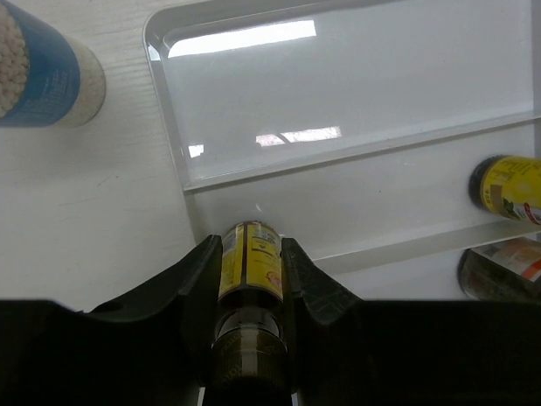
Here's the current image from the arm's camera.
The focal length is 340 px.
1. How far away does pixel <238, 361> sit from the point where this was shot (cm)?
Around 9.5cm.
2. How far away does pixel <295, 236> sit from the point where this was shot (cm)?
Around 26.2cm.
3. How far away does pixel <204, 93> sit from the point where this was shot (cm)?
Around 23.3cm.
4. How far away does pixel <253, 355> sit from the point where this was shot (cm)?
Around 9.8cm.
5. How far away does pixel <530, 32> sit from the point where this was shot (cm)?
Around 24.8cm.
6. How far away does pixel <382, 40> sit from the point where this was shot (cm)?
Around 23.8cm.
